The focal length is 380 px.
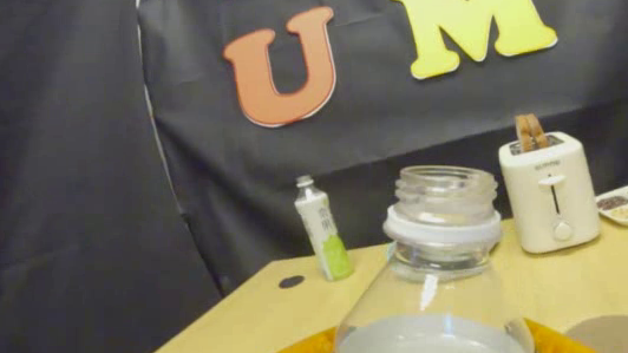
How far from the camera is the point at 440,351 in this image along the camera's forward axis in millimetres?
87

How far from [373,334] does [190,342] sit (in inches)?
20.87

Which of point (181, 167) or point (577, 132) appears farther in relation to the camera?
point (181, 167)

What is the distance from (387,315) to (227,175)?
2.940ft

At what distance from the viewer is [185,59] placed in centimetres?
97.9

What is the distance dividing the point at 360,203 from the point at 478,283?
77.3 cm

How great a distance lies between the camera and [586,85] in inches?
24.84

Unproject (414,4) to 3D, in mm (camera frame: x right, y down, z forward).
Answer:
(204, -457, 772)

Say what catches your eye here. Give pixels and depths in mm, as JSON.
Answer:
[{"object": "round brown coaster", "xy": [614, 339], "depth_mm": 226}, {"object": "cream toaster", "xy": [548, 190], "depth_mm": 445}, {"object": "small green-white bottle", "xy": [320, 228], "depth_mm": 656}]

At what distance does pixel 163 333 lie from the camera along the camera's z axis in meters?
0.832

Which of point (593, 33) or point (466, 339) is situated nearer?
point (466, 339)

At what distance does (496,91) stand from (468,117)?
0.091 m

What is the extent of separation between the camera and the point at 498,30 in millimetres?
702

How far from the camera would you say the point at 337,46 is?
0.851 m

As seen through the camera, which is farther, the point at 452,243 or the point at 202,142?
the point at 202,142

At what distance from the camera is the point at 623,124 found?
1.993ft

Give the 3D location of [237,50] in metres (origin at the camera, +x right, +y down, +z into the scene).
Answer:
(-0.222, -0.371, 0.948)

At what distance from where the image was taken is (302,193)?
2.200ft
